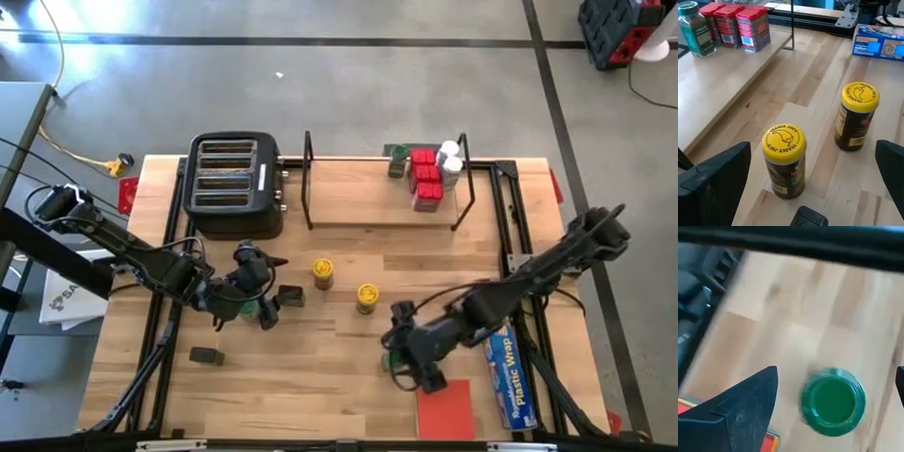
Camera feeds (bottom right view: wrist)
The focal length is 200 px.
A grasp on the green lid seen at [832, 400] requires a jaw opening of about 1.7 inches.
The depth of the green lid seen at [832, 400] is 5.3 inches.
